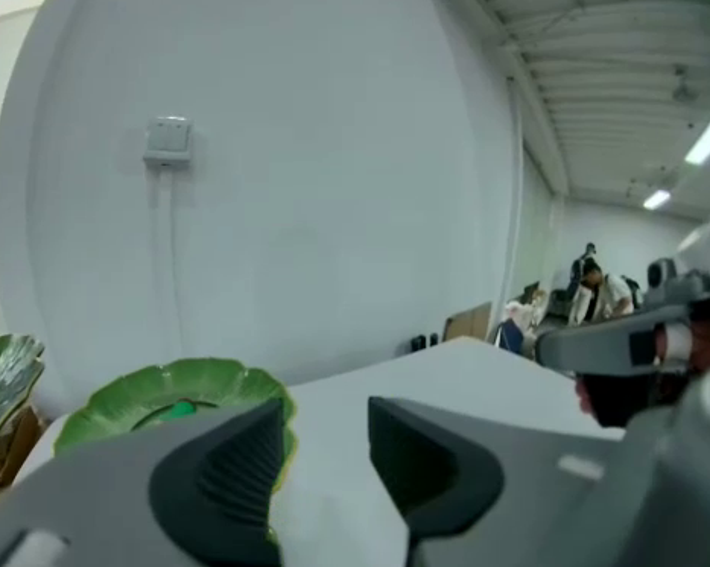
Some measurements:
I want to know how far pixel (473, 324) is from the camera.

1328mm.

Depth of pixel (458, 312) from the viewer?

1180mm.

How far is pixel (403, 105) from where the picture was taken?

656mm.

Checking: how far is pixel (339, 96) from my camera right now?

508mm.

Which of pixel (358, 467) or pixel (358, 391) is the shorter distance from the camera?

Pixel (358, 467).

